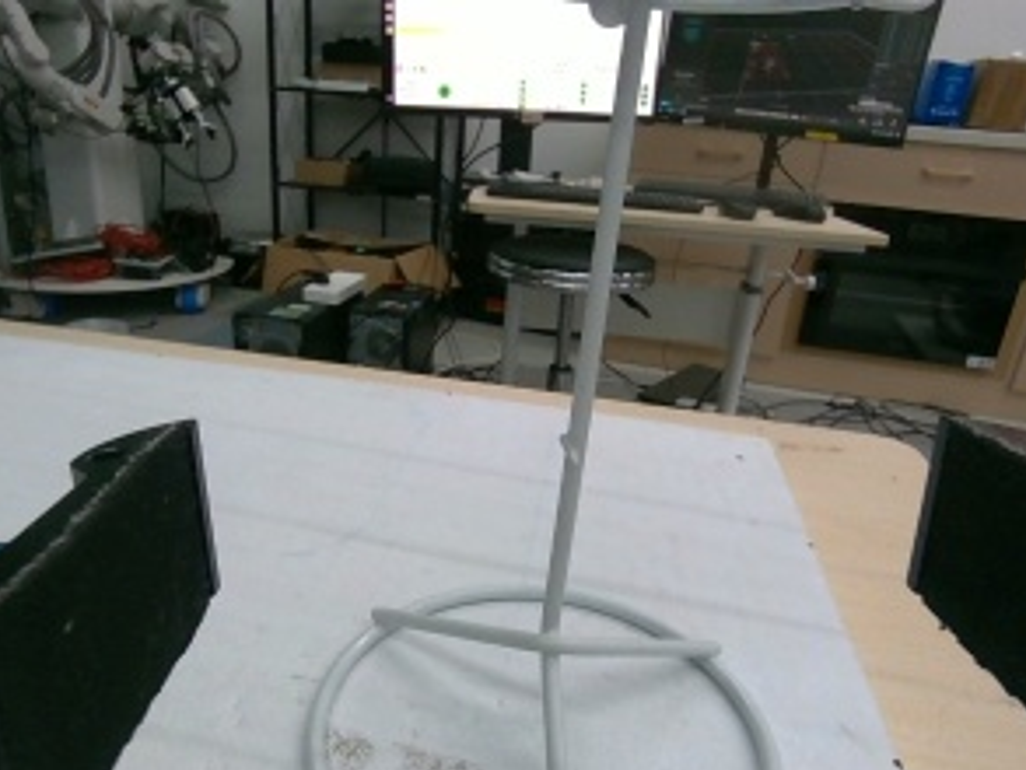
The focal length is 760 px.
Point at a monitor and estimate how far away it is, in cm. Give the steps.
Pixel: (810, 75)
Edge pixels: (660, 73), (922, 73)
Size in the image = 922 - 660 = 262 px
True size ≈ 53.9 cm
Distance = focal length · true size / size in the image = 760 · 53.9 / 262 = 156.4 cm
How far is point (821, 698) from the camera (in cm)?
24.7
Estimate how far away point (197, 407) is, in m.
0.429
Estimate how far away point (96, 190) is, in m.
2.771
